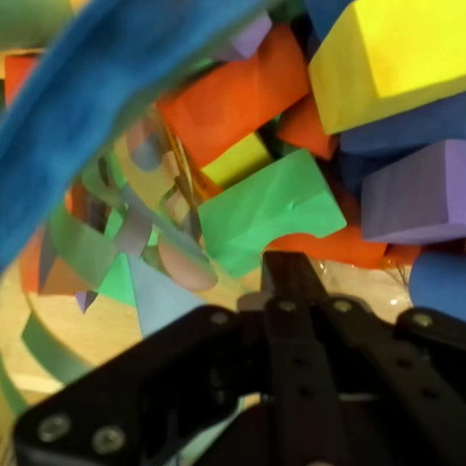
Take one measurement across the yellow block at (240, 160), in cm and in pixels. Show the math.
True size ≈ 3.7 cm
Edges: (211, 180), (264, 146)
Apparent size = √((264 − 211)² + (180 − 146)²) = 63 px
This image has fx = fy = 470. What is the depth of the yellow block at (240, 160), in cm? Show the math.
Depth = focal length × true size / apparent size = 470 × 3.7 / 63 = 27.6 cm
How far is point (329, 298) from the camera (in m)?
0.13
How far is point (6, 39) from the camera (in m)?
0.22
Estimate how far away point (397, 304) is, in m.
0.39
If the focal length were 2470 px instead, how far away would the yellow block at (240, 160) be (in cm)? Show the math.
Depth = focal length × true size / apparent size = 2470 × 3.7 / 63 = 145.1 cm
